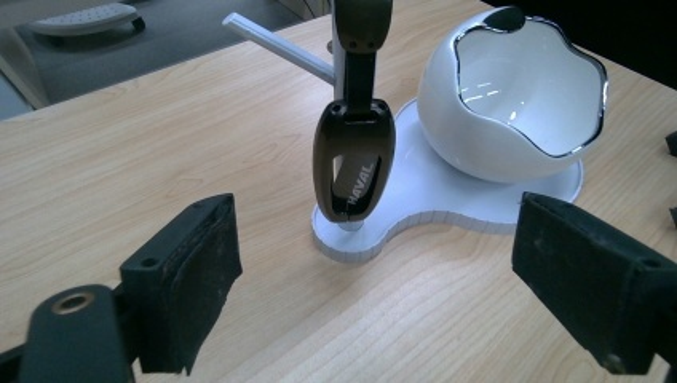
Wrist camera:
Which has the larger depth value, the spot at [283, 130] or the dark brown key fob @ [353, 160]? The spot at [283, 130] is farther.
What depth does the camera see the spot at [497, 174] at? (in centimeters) It's about 24.6 centimeters away.
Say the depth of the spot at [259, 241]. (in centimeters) The spot at [259, 241] sits about 26.2 centimeters away.
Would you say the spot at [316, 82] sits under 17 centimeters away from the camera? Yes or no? No
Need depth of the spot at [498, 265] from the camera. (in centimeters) 25.3 centimeters, roughly.
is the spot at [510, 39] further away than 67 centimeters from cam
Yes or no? No
